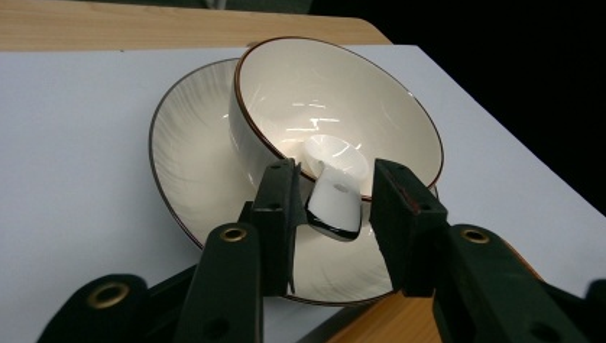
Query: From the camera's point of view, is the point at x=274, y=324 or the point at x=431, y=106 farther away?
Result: point at x=431, y=106
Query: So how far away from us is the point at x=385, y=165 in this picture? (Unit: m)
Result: 0.098
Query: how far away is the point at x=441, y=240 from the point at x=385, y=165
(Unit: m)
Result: 0.033
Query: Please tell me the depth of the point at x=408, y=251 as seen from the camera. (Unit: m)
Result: 0.075
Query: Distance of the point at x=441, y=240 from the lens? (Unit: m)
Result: 0.071
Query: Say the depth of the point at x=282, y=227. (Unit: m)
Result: 0.074
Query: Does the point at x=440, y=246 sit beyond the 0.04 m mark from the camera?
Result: Yes
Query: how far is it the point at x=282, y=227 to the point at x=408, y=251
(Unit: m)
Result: 0.030
